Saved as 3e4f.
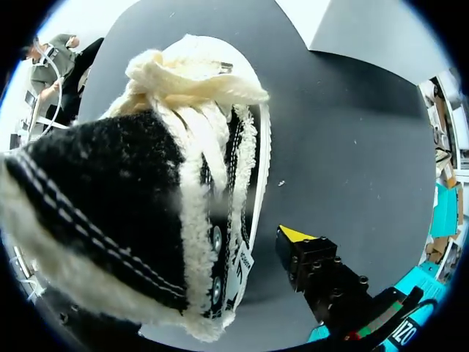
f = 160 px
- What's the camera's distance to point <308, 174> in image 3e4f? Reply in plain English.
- The depth is 0.121 meters.
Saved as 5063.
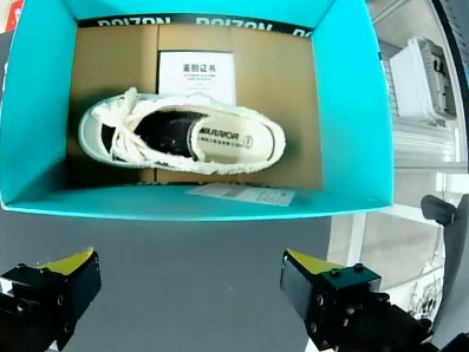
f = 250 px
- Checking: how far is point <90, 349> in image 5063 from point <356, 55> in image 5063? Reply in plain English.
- Roughly 0.633 meters in a straight line.
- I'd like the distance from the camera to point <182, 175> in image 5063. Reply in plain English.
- Somewhere near 0.339 meters.
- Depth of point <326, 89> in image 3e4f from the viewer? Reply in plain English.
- Roughly 0.117 meters.
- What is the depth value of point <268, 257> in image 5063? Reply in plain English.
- 0.367 meters.
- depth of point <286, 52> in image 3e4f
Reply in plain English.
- Roughly 0.119 meters from the viewpoint.
